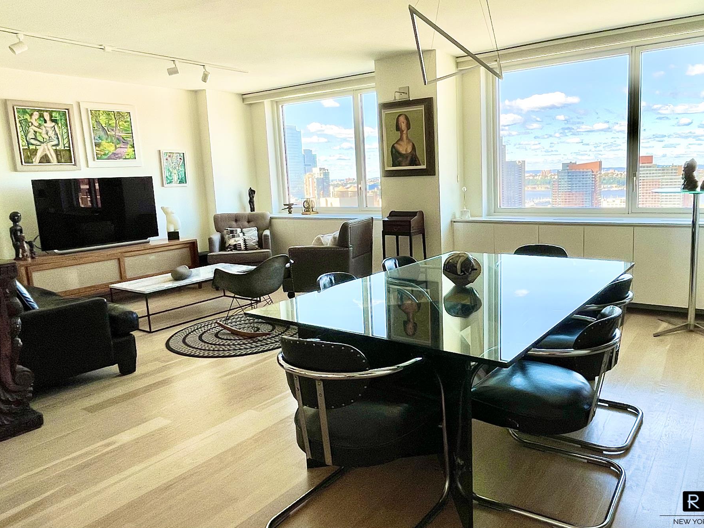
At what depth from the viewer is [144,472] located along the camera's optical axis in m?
2.53

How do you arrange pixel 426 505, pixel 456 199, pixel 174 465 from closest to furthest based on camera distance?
1. pixel 426 505
2. pixel 174 465
3. pixel 456 199

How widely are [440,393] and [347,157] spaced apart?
531 cm

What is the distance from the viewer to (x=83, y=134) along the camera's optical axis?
600 cm

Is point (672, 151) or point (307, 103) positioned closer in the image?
point (672, 151)

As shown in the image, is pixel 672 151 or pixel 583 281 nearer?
pixel 583 281

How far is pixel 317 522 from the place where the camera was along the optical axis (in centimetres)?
209

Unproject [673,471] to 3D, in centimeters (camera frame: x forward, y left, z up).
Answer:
(228, -137, -88)

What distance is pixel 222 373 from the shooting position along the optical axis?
3.77 metres

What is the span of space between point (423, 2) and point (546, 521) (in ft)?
11.1

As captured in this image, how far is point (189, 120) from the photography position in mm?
7033

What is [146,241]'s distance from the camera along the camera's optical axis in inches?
254

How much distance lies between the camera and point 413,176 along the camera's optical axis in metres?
5.66

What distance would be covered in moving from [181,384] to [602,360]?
2.63m

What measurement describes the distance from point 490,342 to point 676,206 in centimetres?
396

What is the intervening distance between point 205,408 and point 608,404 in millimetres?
2296

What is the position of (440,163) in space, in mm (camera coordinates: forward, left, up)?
(5482, -910, 1029)

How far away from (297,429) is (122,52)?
4.34m

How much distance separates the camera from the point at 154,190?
6648 millimetres

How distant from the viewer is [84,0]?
3603 millimetres

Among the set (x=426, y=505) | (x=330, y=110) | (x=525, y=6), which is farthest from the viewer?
(x=330, y=110)

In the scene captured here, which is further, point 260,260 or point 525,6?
point 260,260

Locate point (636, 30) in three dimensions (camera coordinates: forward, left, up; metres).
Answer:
(4.68, -2.49, 2.04)
